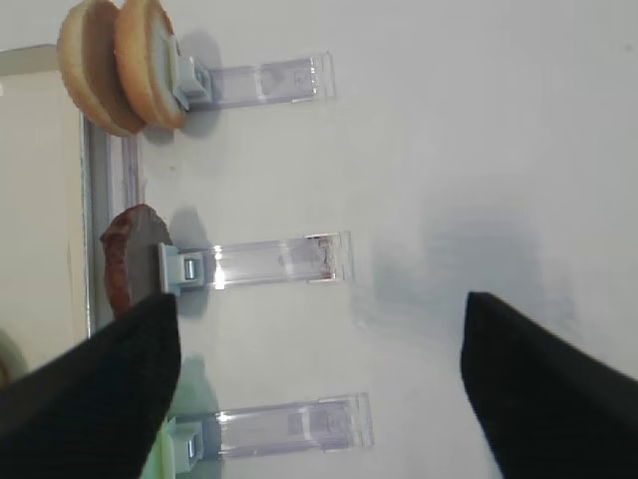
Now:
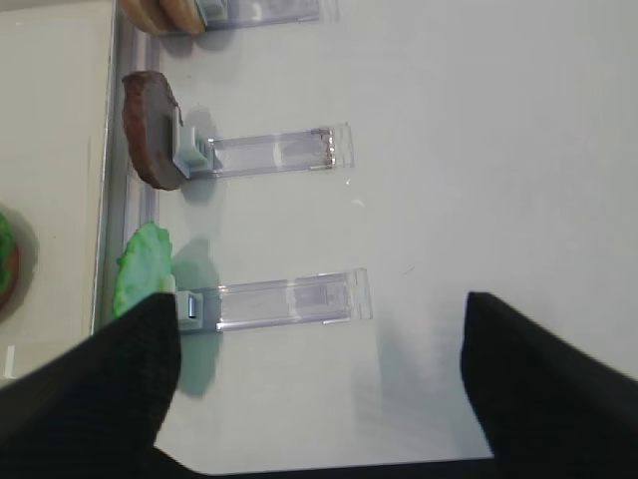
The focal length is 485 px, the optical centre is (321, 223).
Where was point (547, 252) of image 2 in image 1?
hidden
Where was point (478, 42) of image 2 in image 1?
[491, 131]
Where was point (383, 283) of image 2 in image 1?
[385, 409]
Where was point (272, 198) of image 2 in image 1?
[269, 313]
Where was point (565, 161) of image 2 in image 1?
[576, 275]
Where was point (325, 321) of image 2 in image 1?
[327, 450]
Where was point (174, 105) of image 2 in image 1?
[160, 229]
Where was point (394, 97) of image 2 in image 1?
[397, 197]
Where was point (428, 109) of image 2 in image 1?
[433, 212]
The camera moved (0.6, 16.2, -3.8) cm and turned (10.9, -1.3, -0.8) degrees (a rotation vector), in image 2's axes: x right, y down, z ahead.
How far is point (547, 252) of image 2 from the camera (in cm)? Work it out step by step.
In image 1: hidden, so can't triangulate
Estimated depth ≈ 37.2 cm
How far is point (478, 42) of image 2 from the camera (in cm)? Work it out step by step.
In image 1: (491, 131)
Lens distortion: small
With the camera's turn undone = (491, 131) rotated by (-10.9, 1.3, 0.8) degrees = (501, 226)
Shift in y = 226 - 42 = 184 px
Pixels from centre = 226 - 223 = 3 px
Depth = (focal length * move down - pixels from centre * move ahead) / shift = (485 * 16.2 - 3 * (-3.8)) / 184 = (7857 - (-11.4)) / 184 = 7868.4 / 184 = 42.8 cm
